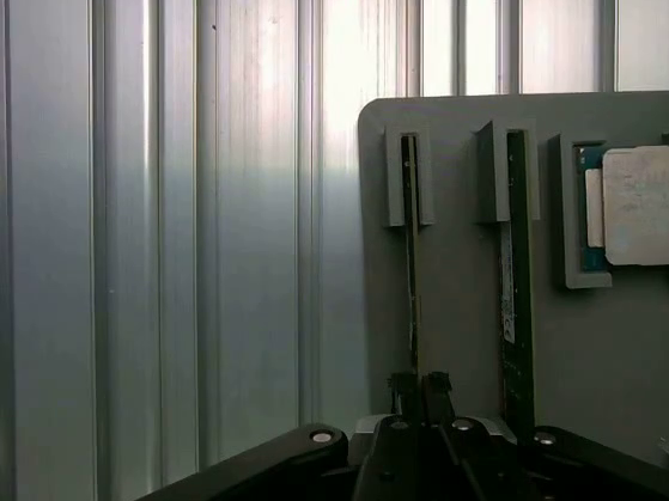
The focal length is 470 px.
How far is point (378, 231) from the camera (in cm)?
18.1
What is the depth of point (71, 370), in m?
0.183
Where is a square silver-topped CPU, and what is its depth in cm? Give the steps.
Pixel: (655, 184)
Endpoints: (654, 146), (657, 264)
Apparent size = √((657 - 654)² + (264 - 146)²) = 118 px
True size ≈ 4.3 cm
Distance = focal length × true size / apparent size = 470 × 4.3 / 118 = 17.1 cm
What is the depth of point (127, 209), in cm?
18.4
